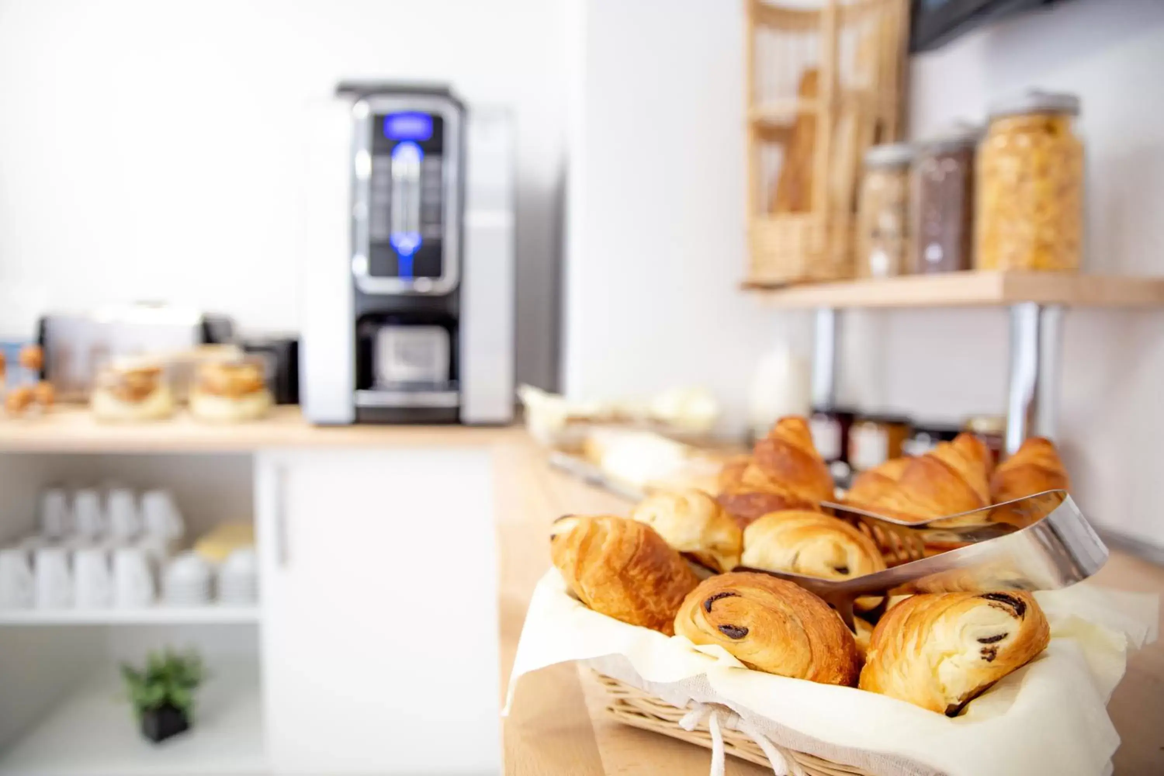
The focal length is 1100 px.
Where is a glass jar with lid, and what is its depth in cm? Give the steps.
Position in the image: (1030, 185)
Opposite edges: (1023, 269), (1037, 92)
Size in pixels = √((1037 − 1023)² + (269 − 92)²) = 178 px
Real size ≈ 18.9 cm
Depth = focal length × real size ÷ size in pixels = 1100 × 18.9 ÷ 178 = 116.8 cm
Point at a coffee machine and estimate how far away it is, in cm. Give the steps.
Position in the image: (409, 258)
Opposite edges: (404, 84), (409, 421)
Size in pixels = √((409 − 404)² + (421 − 84)²) = 337 px
Real size ≈ 55.3 cm
Depth = focal length × real size ÷ size in pixels = 1100 × 55.3 ÷ 337 = 180.5 cm
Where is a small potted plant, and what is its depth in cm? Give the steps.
Position in the image: (164, 692)
Opposite edges: (151, 740), (174, 653)
Size in pixels = √((174 − 151)² + (740 − 653)²) = 90 px
Real size ≈ 14.9 cm
Depth = focal length × real size ÷ size in pixels = 1100 × 14.9 ÷ 90 = 182.1 cm
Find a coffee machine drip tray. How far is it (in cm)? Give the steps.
Position in the image: (410, 397)
Opposite edges: (355, 398), (460, 394)
Size in pixels = √((460 − 355)² + (398 − 394)²) = 105 px
Real size ≈ 17.3 cm
Depth = focal length × real size ÷ size in pixels = 1100 × 17.3 ÷ 105 = 181.2 cm
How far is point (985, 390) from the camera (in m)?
1.47
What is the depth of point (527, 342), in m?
2.28
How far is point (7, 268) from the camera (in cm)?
215.7
